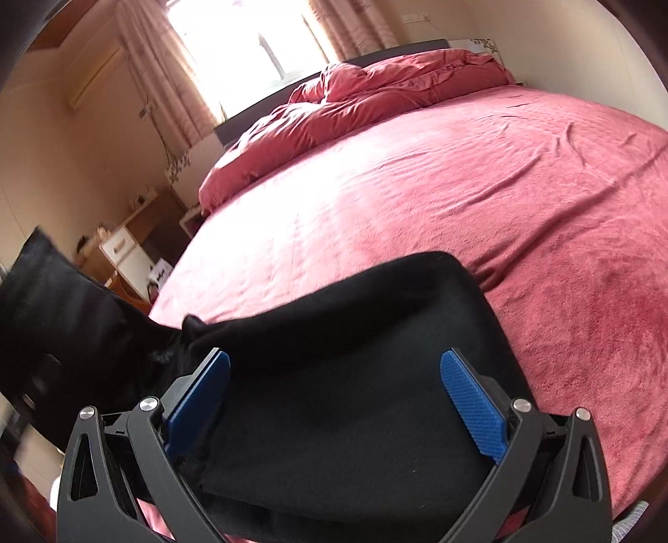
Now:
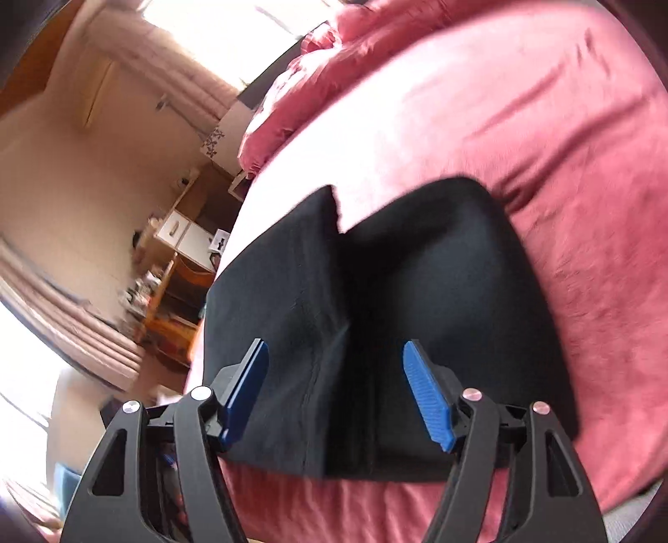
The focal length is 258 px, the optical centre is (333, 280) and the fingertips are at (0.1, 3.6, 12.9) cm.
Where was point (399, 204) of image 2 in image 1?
[379, 271]
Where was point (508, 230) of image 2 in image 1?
[486, 306]
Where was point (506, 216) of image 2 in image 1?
[482, 294]
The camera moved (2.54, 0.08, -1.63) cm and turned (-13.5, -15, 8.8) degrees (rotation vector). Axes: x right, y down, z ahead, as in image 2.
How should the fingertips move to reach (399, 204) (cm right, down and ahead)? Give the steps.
Match in image 1: (379, 271)
Lens distortion: small
With the camera's turn undone = (379, 271) rotated by (13.5, 15, -8.8) degrees = (450, 191)
Shift in x = 450 - 399 = 51 px
Pixels from centre = 450 - 333 = 117 px
Depth = (focal length * move right - pixels from centre * move ahead) / shift = (258 * 2.54 - 117 * (-1.63)) / 51 = (655.32 - (-190.71)) / 51 = 846.03 / 51 = 16.6 cm
Right of the camera: about 4.5 cm
Down from the camera: about -5.2 cm
Offset = (right, down, depth) - fingertips = (4.5, -5.2, 16.6) - (0.1, 3.6, 12.9) = (4.4, -8.8, 3.7) cm
Between the fingers? no
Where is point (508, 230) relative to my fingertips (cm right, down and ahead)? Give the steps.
Match in image 1: (486, 306)
Lens distortion: too large to triangulate
Depth: about 13.1 cm
Right of the camera: about 10.9 cm
Down from the camera: about -3.1 cm
Offset = (right, down, depth) - fingertips = (10.9, -3.1, 13.1) - (0.1, 3.6, 12.9) = (10.8, -6.7, 0.2) cm
Between the fingers? no
